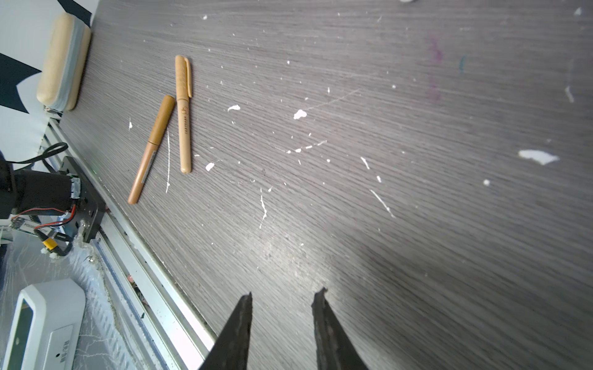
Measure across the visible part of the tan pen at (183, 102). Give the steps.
True size ≈ 13.4 cm
Endpoints: (182, 56), (187, 173)
Size in the image = sqrt((187 - 182)^2 + (173 - 56)^2) = 117 px
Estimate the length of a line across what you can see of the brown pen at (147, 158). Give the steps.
True size ≈ 13.8 cm
Endpoints: (131, 203), (170, 96)
Size in the image = sqrt((170 - 131)^2 + (203 - 96)^2) = 114 px
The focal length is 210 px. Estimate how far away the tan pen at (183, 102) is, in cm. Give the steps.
Distance = focal length * true size / size in the image = 210 * 13.4 / 117 = 24.1 cm
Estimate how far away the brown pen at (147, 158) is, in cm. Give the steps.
Distance = focal length * true size / size in the image = 210 * 13.8 / 114 = 25.4 cm
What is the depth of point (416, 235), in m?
0.121
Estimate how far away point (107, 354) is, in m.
0.250
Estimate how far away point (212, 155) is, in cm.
21.4
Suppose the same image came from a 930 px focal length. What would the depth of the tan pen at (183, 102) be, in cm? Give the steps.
Distance = focal length * true size / size in the image = 930 * 13.4 / 117 = 106.5 cm
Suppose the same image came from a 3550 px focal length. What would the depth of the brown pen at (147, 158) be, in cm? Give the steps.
Distance = focal length * true size / size in the image = 3550 * 13.8 / 114 = 429.7 cm
